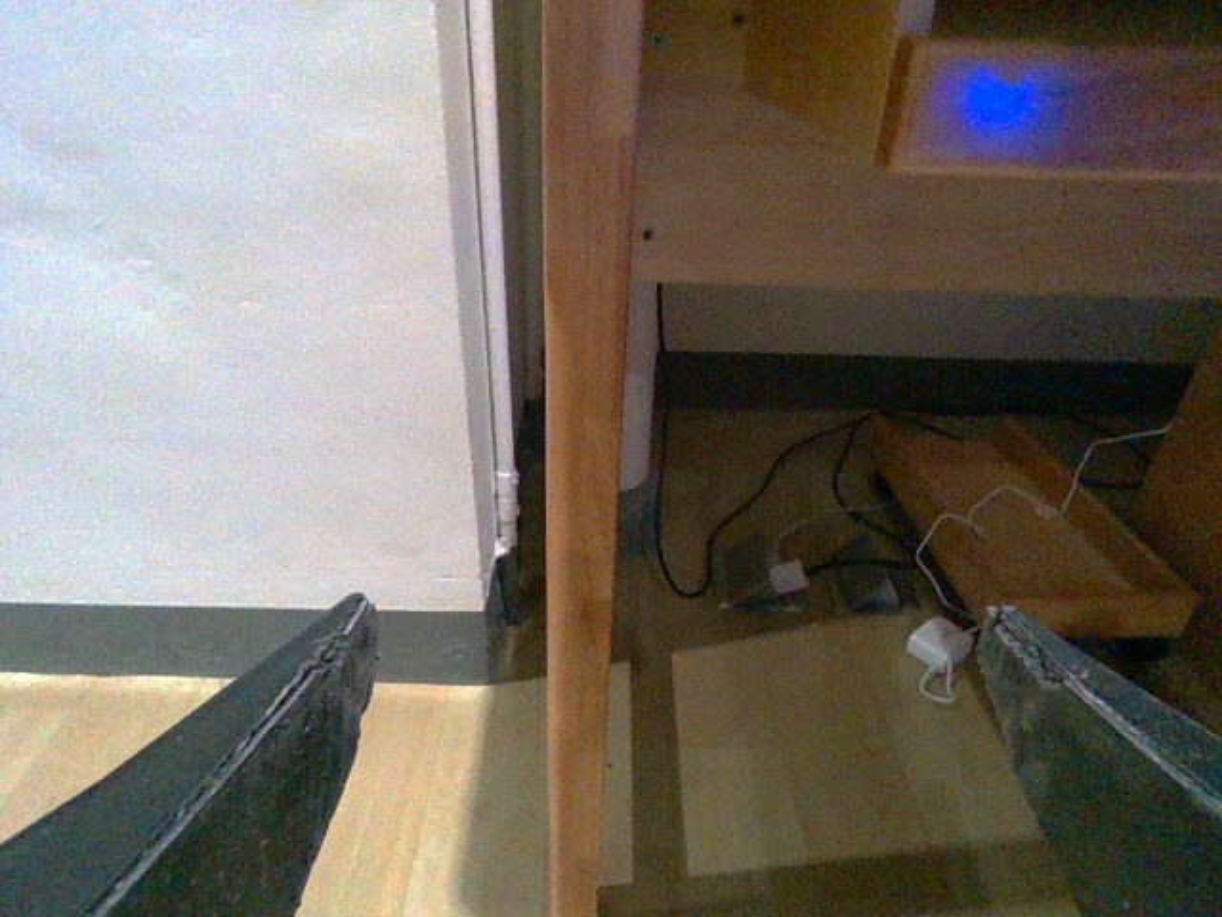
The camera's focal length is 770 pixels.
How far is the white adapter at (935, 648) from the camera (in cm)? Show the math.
True size ≈ 6.5 cm
Endpoints: (924, 664), (954, 625)
Size in the image = sqrt((954 - 924)^2 + (664 - 625)^2) = 49 px
Distance = focal length * true size / size in the image = 770 * 6.5 / 49 = 102.1 cm
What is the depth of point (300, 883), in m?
0.085
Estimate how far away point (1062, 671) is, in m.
0.086
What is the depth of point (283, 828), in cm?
7.9
